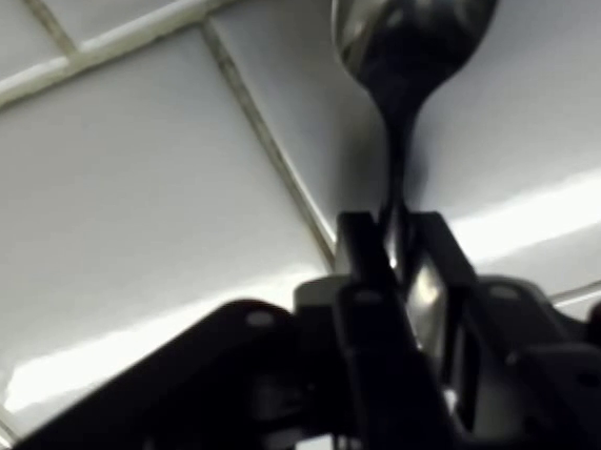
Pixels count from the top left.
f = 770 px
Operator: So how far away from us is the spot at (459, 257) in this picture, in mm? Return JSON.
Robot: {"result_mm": 146}
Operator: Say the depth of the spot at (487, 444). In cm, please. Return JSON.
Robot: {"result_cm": 10.0}
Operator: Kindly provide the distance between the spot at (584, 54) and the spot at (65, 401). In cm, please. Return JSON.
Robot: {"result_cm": 16.5}
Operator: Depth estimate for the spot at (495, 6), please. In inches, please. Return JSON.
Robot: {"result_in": 5.4}
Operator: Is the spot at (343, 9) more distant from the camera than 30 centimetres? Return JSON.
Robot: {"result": false}
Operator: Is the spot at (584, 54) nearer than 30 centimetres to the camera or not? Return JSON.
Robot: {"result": true}
